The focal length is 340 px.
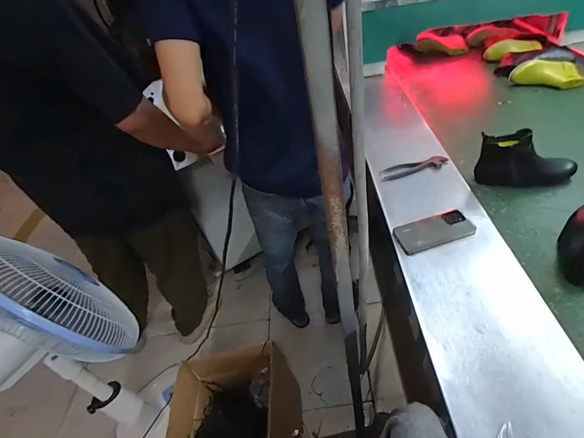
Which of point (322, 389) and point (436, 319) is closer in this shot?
point (436, 319)

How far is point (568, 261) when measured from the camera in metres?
0.61

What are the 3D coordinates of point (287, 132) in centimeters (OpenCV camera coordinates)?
(-0.6, -19.9, 78.4)

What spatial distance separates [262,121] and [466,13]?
3.940ft

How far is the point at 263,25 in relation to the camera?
0.74 metres

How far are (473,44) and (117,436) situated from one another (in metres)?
2.27

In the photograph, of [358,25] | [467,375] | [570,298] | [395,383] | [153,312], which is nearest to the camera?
[358,25]

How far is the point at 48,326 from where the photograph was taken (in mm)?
764

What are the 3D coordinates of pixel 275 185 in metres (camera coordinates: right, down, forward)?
(-0.040, -0.090, 0.911)

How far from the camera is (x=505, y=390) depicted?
48.7cm

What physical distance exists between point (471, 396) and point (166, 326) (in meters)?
1.51

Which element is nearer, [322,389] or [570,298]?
[570,298]

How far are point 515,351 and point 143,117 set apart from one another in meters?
0.91

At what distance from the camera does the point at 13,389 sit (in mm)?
1510

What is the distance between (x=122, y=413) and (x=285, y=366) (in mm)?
756

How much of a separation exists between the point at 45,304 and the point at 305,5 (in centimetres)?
90.9

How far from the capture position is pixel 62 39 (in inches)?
25.18

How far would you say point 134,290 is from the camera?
4.490 feet

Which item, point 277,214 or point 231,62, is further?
point 277,214

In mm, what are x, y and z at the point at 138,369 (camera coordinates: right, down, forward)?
(-661, 660, 1564)

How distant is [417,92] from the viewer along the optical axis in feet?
4.40

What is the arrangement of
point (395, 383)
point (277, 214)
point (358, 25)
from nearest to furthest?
1. point (358, 25)
2. point (277, 214)
3. point (395, 383)

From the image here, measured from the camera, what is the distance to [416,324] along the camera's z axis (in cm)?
59.4
